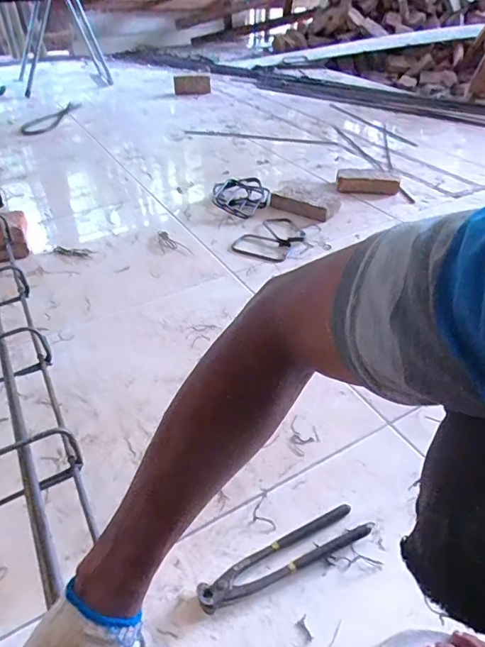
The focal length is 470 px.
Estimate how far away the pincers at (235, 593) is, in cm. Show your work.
Endpoints: (205, 613), (373, 523)
Physical size ≈ 23.6 cm
Size in the image = √((373 − 205)² + (613 − 523)²) = 191 px
Distance = focal length × physical size / size in the image = 470 × 23.6 / 191 = 58.1 cm
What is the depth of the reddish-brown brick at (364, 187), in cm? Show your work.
Endpoints: (336, 185), (400, 187)
Physical size ≈ 19.0 cm
Size in the image = √((400 − 336)² + (187 − 185)²) = 64 px
Distance = focal length × physical size / size in the image = 470 × 19.0 / 64 = 139.5 cm
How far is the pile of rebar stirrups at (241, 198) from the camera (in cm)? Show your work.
Endpoints: (211, 198), (270, 198)
Physical size ≈ 16.7 cm
Size in the image = 270 − 211 = 59 px
Distance = focal length × physical size / size in the image = 470 × 16.7 / 59 = 133.0 cm
